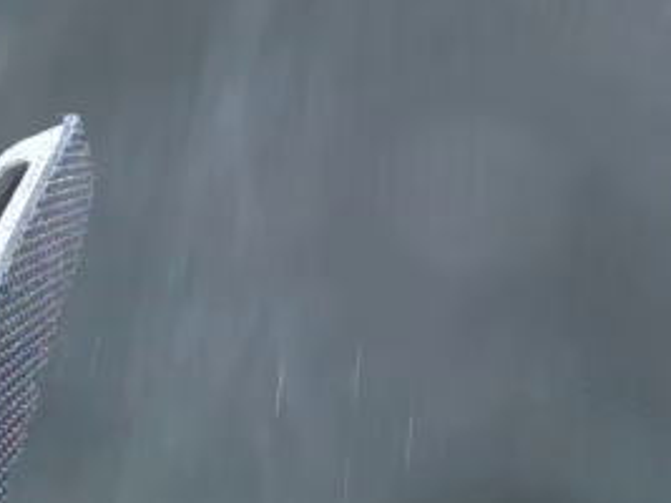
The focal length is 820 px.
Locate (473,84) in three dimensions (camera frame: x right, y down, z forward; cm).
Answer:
(5.5, -6.7, 32.4)

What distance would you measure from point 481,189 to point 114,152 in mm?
144

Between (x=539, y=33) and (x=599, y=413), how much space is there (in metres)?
0.150

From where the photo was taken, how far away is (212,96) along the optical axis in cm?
32.3

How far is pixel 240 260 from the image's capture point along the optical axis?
1.009 feet

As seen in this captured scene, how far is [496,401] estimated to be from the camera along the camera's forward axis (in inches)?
11.67

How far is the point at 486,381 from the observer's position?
29.8 centimetres

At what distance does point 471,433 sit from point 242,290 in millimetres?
97

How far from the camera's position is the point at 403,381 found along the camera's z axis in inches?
11.74

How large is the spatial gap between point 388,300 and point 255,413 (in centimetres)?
6.3

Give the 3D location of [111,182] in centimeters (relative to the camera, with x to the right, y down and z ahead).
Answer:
(-8.7, -2.7, 31.5)

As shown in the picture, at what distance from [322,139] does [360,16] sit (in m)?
0.056

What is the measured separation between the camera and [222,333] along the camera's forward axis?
30.1 cm

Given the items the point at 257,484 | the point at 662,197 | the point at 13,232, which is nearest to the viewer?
the point at 13,232

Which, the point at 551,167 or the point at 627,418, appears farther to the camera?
the point at 551,167

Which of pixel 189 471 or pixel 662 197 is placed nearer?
pixel 189 471

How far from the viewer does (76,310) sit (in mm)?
303

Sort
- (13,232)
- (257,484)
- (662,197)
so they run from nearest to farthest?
(13,232), (257,484), (662,197)

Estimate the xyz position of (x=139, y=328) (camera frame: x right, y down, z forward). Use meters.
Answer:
(-0.072, 0.028, 0.302)

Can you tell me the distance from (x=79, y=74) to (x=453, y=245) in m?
0.165

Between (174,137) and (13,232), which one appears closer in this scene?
(13,232)

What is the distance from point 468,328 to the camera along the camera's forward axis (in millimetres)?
302

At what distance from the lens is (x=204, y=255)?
0.308 m
